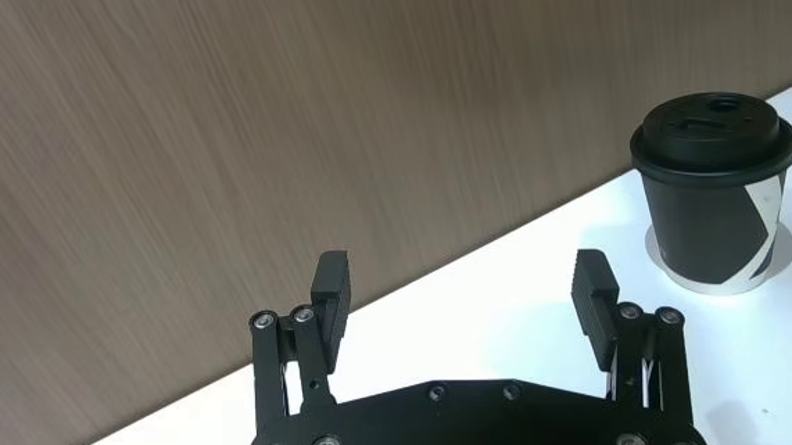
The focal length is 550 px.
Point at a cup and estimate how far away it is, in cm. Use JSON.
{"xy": [715, 197], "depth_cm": 29.5}
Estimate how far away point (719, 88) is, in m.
0.522
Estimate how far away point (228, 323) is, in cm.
38.0
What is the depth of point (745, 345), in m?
0.301
